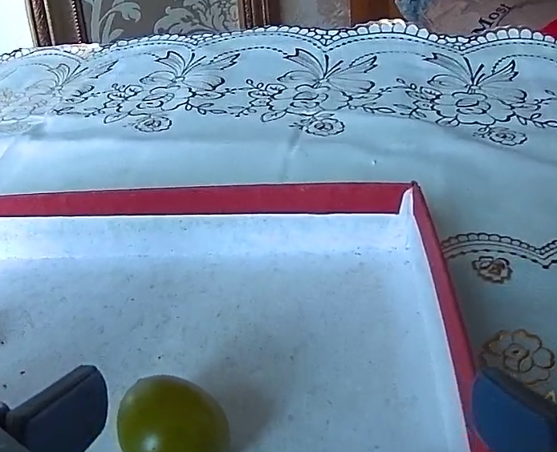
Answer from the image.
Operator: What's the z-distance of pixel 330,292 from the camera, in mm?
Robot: 251 millimeters.
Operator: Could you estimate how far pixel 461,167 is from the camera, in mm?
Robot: 336 millimeters.
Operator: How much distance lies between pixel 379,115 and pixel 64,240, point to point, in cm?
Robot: 22.4 centimeters.
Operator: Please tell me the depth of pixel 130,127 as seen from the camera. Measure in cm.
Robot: 40.9 centimeters.
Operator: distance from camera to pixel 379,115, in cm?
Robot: 39.7 centimeters.
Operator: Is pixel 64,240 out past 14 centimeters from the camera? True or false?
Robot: True.
